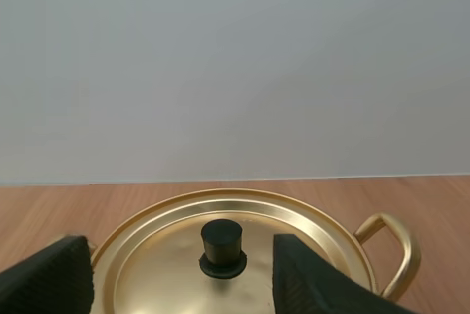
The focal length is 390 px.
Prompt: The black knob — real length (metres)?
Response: Approx. 0.033 m

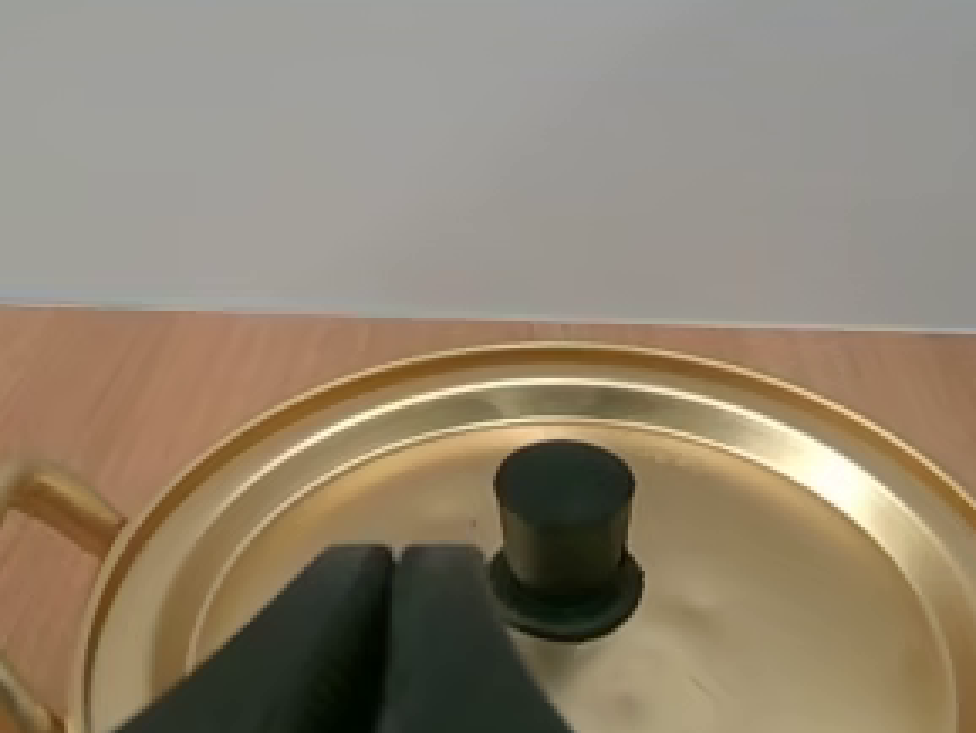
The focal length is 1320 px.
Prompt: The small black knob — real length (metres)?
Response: Approx. 0.033 m

